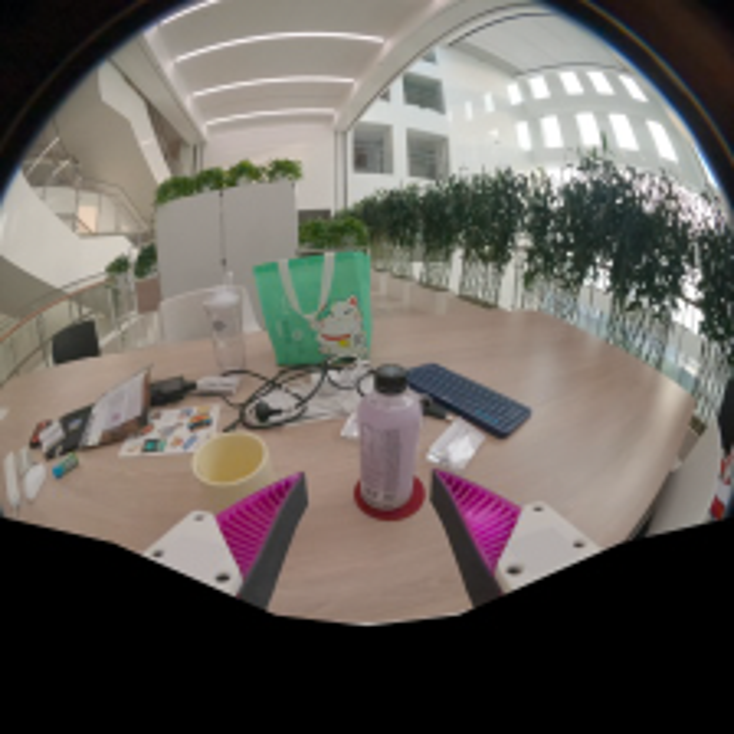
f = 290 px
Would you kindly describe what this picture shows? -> A gripper with pink-lined fingers faces a bottle on a wooden table holding a cup, cables, a green bag and other items, in a bright, modern building with plants.
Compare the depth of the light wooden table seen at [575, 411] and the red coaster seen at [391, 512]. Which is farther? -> The light wooden table.
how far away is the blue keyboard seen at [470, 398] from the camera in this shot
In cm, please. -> 52.4 centimeters.
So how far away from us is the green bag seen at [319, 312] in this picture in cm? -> 63.1 centimeters.
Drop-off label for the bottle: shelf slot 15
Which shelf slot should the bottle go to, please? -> The bottle should go to shelf slot 15.
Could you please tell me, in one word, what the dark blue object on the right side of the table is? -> Keyboard
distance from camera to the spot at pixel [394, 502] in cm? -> 30.8 centimeters.
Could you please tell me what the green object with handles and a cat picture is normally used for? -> Carrying things
